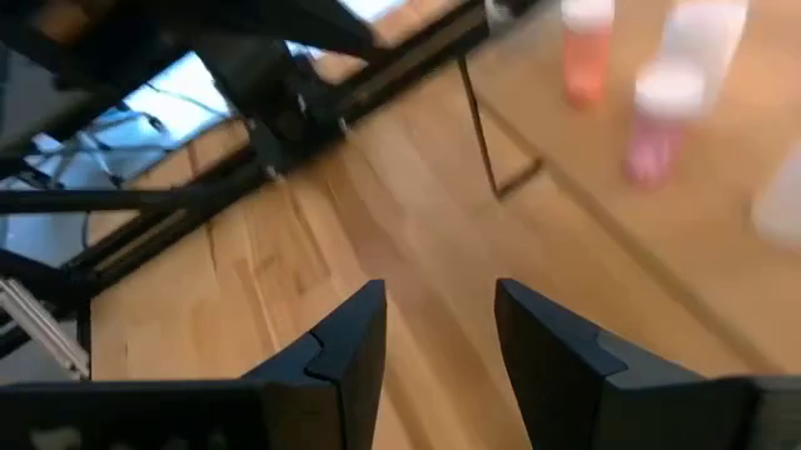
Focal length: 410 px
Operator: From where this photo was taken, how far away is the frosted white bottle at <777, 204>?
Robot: about 7.7 in
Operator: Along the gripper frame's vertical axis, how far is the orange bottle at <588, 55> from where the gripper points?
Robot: 2.6 in up
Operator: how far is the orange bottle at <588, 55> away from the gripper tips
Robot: about 7.4 in
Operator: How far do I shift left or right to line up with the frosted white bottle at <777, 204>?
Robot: 6.7 in right
